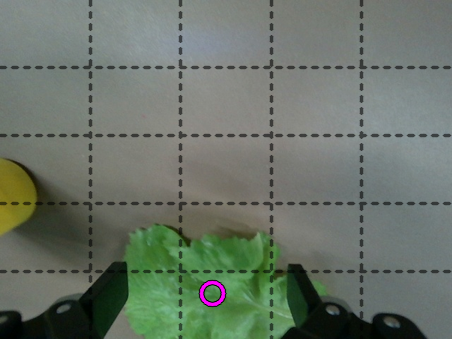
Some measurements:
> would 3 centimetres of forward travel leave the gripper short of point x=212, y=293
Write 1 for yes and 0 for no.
0
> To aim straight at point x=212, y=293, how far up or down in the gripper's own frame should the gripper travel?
2.6 centimetres down.
